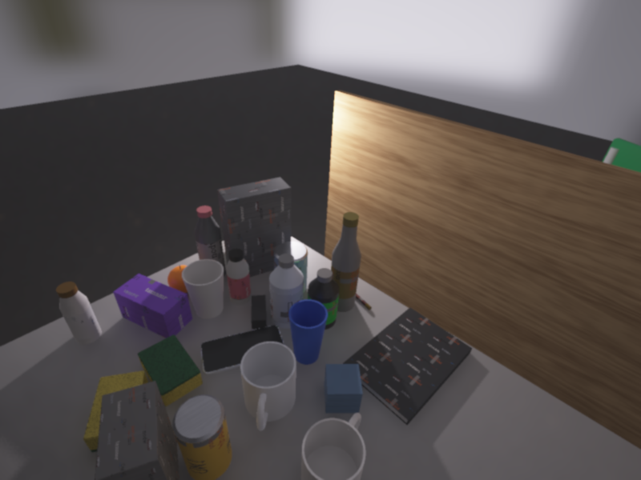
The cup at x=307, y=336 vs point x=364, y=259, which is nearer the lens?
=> the cup at x=307, y=336
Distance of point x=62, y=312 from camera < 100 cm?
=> yes
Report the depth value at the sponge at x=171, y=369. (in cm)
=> around 63.8 cm
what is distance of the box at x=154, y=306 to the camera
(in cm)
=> around 70.8 cm
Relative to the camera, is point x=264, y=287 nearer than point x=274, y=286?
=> no
